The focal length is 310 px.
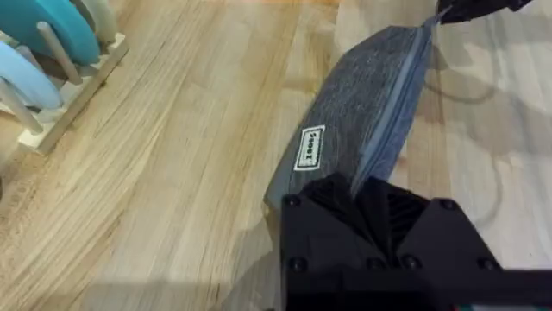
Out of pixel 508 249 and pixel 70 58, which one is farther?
pixel 508 249

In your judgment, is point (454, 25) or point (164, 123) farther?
point (454, 25)

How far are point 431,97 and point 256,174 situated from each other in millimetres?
229

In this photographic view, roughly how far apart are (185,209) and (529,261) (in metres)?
0.31

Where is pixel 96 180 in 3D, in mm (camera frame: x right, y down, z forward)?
(-134, 17, 237)

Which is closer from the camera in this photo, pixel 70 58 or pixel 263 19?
pixel 70 58

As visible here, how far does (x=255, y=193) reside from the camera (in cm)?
25.9

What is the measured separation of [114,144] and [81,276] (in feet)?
0.33

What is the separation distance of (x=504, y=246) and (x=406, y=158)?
0.380ft

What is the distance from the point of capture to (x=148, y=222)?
23.1 centimetres

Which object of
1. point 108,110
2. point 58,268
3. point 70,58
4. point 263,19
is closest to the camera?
point 58,268

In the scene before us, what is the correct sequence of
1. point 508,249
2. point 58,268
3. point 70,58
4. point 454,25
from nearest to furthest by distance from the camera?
point 58,268 → point 70,58 → point 508,249 → point 454,25

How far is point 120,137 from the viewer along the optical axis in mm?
256

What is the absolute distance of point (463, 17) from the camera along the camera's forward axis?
311 mm

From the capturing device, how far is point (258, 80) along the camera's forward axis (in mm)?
314

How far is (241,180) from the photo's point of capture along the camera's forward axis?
26.2 centimetres

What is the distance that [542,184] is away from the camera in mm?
331

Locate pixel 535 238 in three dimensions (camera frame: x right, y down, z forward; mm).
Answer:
(248, 75, 298)

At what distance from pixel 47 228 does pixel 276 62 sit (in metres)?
0.25

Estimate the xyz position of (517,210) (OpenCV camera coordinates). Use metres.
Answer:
(0.239, 0.051, 0.308)

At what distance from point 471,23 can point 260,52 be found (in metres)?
0.32

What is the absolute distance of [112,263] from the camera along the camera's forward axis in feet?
0.70

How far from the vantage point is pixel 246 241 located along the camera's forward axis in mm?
239
